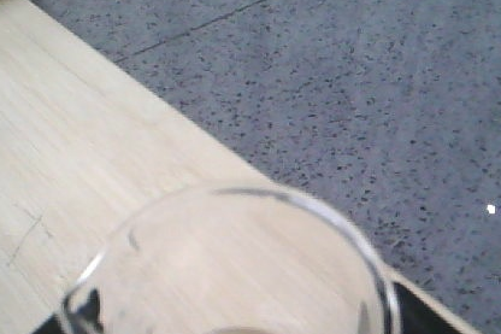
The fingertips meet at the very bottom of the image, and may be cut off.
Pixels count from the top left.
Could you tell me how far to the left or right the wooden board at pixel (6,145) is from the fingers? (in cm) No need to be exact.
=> left: 8
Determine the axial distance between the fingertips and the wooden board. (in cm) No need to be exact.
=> 10
